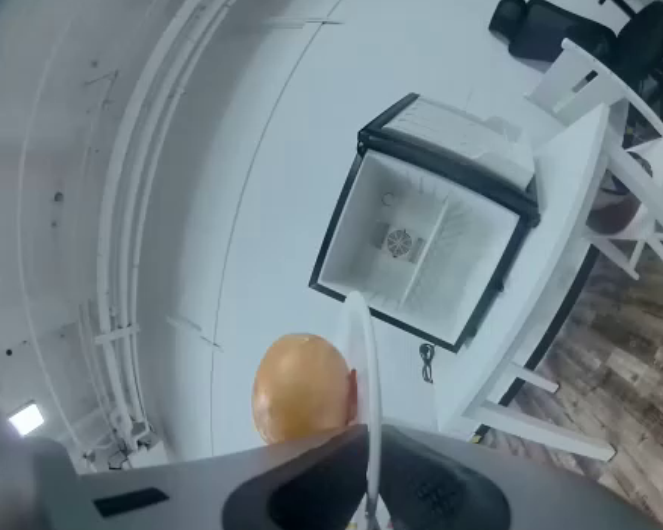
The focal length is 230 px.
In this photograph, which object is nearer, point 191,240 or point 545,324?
point 545,324

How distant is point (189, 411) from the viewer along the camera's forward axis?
195.3 centimetres

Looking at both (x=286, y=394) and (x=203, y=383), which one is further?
(x=203, y=383)

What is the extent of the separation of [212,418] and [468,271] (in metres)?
2.471

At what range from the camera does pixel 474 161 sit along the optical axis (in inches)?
17.89

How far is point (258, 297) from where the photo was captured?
60.02 inches

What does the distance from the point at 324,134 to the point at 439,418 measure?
1.478m

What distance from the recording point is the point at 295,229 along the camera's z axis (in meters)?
1.402

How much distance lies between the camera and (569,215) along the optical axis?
30.8cm

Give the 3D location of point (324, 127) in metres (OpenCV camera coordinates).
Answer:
(-0.060, -0.806, 1.309)

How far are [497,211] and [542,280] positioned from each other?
0.220 m

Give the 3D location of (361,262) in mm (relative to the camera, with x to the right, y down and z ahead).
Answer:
(101, -9, 801)

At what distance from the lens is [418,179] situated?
1.931 ft

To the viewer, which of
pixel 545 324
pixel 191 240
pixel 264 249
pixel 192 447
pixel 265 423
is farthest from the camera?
pixel 192 447

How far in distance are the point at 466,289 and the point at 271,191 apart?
1252 millimetres

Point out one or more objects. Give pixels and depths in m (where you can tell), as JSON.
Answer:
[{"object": "food", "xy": [305, 388], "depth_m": 0.119}, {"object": "open fridge", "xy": [427, 235]}]

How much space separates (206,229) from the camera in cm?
162.9

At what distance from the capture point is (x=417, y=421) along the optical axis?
116.1 centimetres
